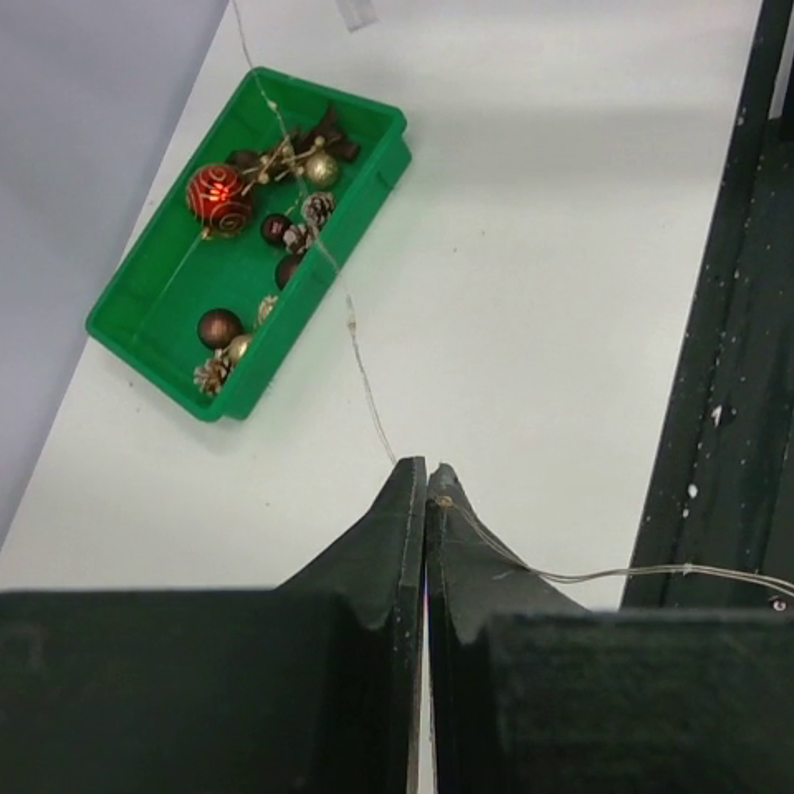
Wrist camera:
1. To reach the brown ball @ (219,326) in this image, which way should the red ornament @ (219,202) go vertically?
down
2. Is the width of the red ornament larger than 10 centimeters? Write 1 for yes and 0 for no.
0
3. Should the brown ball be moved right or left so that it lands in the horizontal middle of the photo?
right
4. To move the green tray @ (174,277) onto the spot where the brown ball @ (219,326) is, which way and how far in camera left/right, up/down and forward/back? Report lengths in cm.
right 8.7 centimeters, down 7.2 centimeters, back 10.1 centimeters
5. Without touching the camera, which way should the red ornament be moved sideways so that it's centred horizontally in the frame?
right
